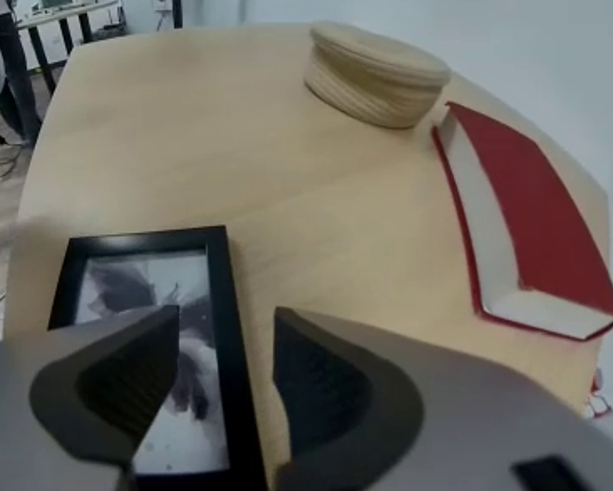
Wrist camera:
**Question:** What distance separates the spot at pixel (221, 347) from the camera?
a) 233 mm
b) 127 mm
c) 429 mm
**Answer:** b

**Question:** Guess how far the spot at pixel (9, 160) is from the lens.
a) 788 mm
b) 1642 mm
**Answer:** a

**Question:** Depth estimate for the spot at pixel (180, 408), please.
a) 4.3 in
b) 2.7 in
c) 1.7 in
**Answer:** a

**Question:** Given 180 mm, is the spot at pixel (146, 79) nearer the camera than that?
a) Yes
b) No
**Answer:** b

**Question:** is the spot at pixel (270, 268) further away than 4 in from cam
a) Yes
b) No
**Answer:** a

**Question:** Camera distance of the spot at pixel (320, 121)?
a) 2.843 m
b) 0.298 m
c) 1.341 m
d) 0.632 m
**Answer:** b

